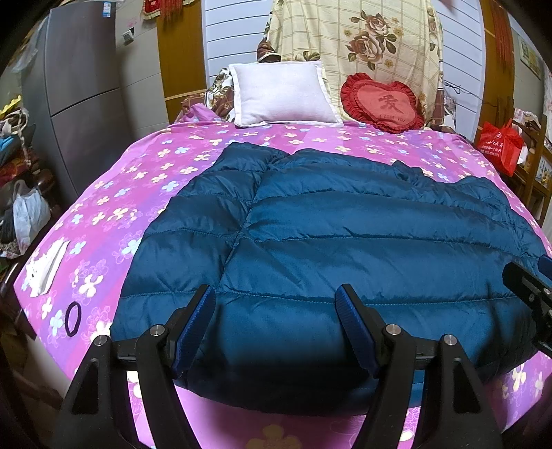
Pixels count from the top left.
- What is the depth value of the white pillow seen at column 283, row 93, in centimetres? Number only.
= 68.3
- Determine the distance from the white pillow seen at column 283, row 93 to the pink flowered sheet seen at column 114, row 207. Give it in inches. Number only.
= 27.0
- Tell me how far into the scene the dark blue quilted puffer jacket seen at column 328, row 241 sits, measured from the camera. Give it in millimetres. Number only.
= 155
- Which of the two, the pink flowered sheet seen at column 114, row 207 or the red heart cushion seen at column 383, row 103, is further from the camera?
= red heart cushion
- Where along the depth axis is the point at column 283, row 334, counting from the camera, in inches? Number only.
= 4.3
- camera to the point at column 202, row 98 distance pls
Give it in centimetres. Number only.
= 82.4
